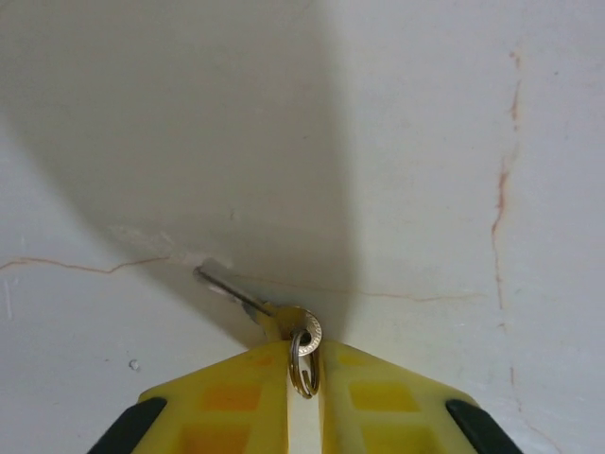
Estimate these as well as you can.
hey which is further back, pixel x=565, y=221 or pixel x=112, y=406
Pixel x=112, y=406.
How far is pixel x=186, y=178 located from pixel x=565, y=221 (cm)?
8.6 cm.
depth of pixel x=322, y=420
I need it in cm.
8.1 cm.
